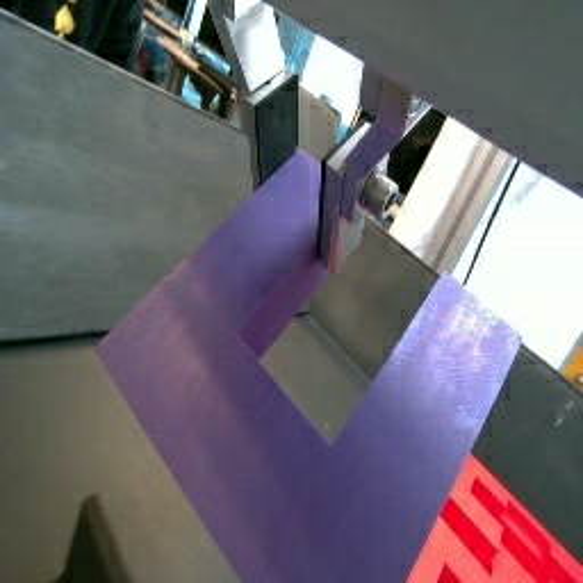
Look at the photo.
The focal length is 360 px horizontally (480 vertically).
Checking: how far is the surface at <288, 463> from my camera right now (cm)? Approx. 13.8 centimetres.
Checking: how far is the surface at <465, 408> from my camera right now (cm)? Approx. 14.7 centimetres.
Checking: how far is the surface at <48, 126> from my camera right now (cm)? Approx. 30.4 centimetres.
Checking: how far is the surface at <497, 340> from my camera right now (cm)? Approx. 16.2 centimetres.
